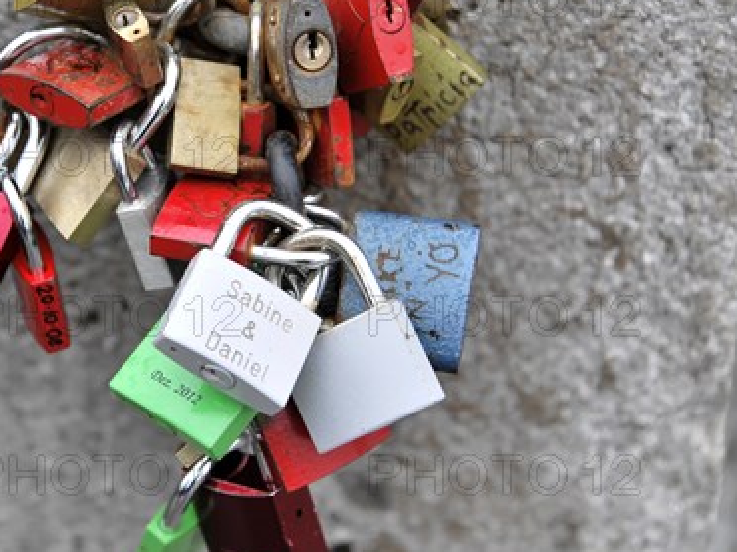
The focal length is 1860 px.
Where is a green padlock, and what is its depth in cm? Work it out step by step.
Pixel: (180, 399)
Edge pixels: (126, 361), (236, 437)
Apparent size = sqrt((236 - 126)^2 + (437 - 361)^2) = 134 px
Actual size ≈ 3.9 cm
Distance = focal length * actual size / apparent size = 1860 * 3.9 / 134 = 54.1 cm
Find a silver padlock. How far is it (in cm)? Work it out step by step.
Pixel: (361, 359)
Edge pixels: (345, 236), (369, 433)
Apparent size = sqrt((369 - 345)^2 + (433 - 236)^2) = 198 px
Actual size ≈ 5.9 cm
Distance = focal length * actual size / apparent size = 1860 * 5.9 / 198 = 55.4 cm
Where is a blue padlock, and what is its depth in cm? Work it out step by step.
Pixel: (421, 276)
Edge pixels: (387, 214), (459, 367)
Apparent size = sqrt((459 - 387)^2 + (367 - 214)^2) = 169 px
Actual size ≈ 5.1 cm
Distance = focal length * actual size / apparent size = 1860 * 5.1 / 169 = 56.1 cm
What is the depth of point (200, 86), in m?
0.568
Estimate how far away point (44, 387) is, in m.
0.720
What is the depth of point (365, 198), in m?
0.667
